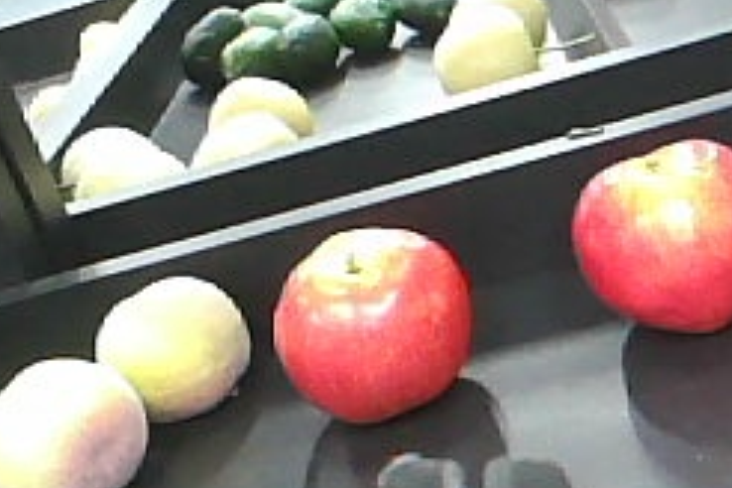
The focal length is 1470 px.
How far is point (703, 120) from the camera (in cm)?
79.5
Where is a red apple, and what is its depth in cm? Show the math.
Location: (373, 319)
Endpoints: (275, 325), (471, 325)
Size in the image = 471 - 275 = 196 px
Actual size ~ 9.6 cm
Distance = focal length * actual size / size in the image = 1470 * 9.6 / 196 = 72.0 cm
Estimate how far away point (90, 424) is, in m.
0.71
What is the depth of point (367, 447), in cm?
71.8
